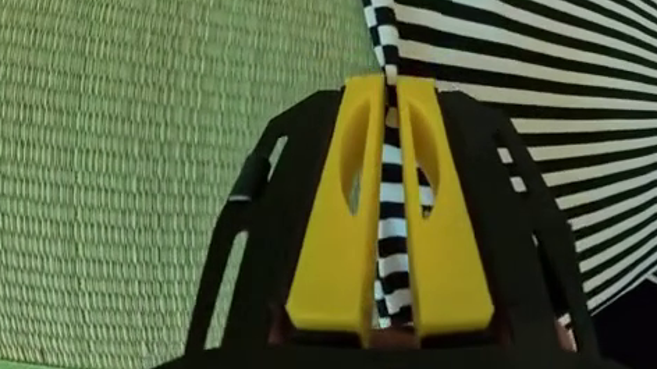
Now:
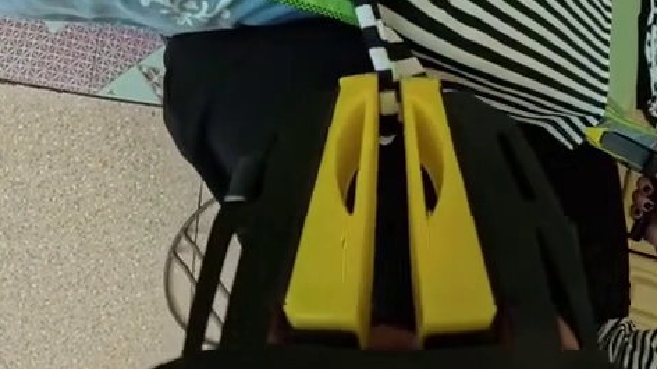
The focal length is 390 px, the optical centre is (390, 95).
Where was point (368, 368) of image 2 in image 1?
on the gripper
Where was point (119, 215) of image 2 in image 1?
hidden
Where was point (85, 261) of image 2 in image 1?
out of view
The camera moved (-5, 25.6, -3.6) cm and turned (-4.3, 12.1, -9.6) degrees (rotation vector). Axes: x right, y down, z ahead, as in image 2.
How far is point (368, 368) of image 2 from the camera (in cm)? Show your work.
Match in image 1: it moves with the camera, so can't triangulate
Depth by eye ≈ 5.0 cm
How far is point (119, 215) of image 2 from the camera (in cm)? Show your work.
Match in image 1: hidden, so can't triangulate
Depth by eye ≈ 71.7 cm
